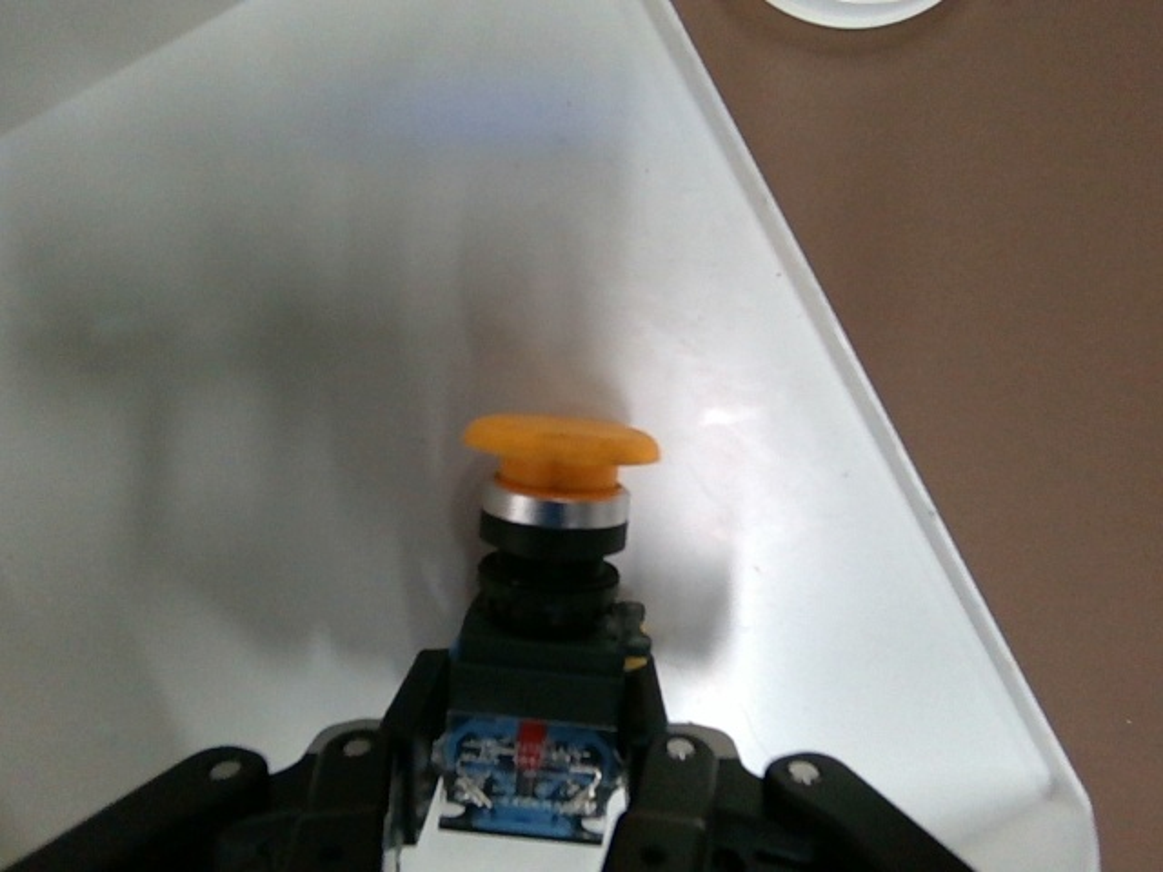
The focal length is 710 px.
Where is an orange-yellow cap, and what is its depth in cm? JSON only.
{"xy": [551, 455], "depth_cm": 13.3}
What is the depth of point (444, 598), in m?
0.162
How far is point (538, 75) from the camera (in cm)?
14.7
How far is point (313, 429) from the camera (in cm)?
15.5
